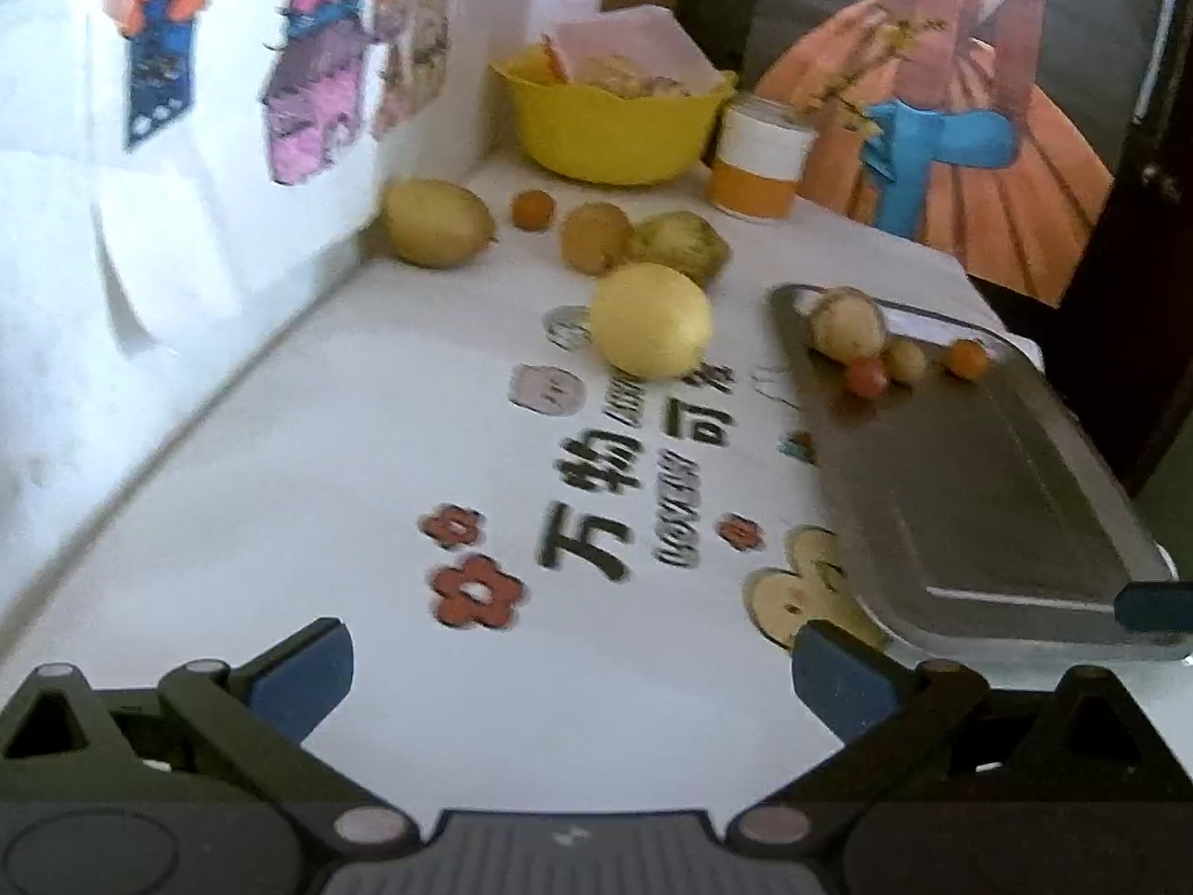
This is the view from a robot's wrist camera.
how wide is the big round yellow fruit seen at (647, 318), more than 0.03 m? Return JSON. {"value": true}
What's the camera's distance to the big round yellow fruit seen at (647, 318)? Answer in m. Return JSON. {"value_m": 0.301}
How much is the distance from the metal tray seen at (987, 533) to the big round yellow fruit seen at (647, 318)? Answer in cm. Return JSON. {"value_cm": 19.0}
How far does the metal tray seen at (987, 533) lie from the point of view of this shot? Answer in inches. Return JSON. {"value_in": 11.1}
